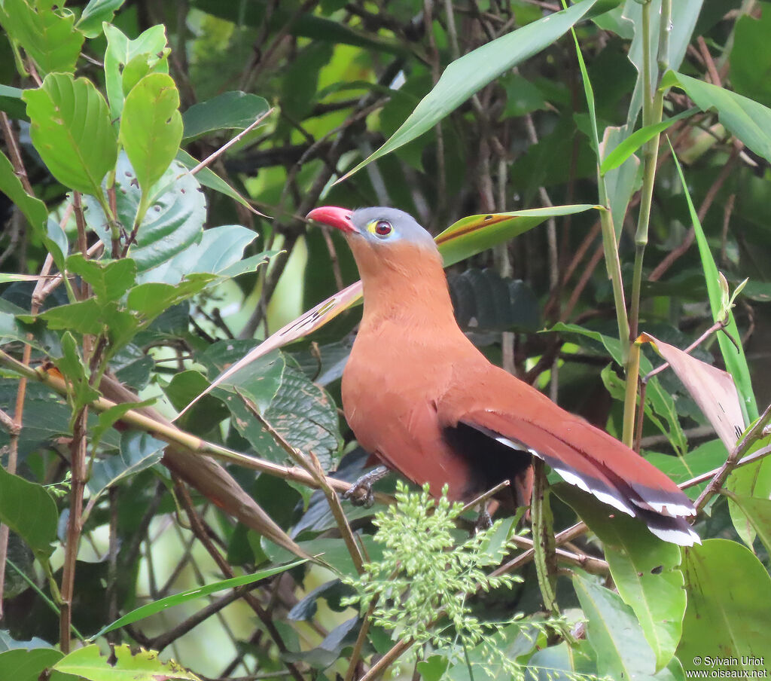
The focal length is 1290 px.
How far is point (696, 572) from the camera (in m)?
0.598
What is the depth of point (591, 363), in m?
1.000
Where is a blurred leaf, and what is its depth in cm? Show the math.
Position in the image: (192, 597)
Edge pixels: (92, 637), (303, 560)
Span in the image = sqrt((303 - 92)^2 + (637 - 560)^2) = 225 px
Actual span ≈ 9.6 cm
Distance = focal length * actual span / span in the image = 1290 * 9.6 / 225 = 55.0 cm
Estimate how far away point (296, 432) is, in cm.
73.6
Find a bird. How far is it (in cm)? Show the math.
Position in the image: (467, 391)
Edge pixels: (307, 218), (689, 545)
Span in the image = sqrt((689 - 307)^2 + (545 - 218)^2) = 503 px
Actual span ≈ 26.7 cm
Distance = focal length * actual span / span in the image = 1290 * 26.7 / 503 = 68.5 cm
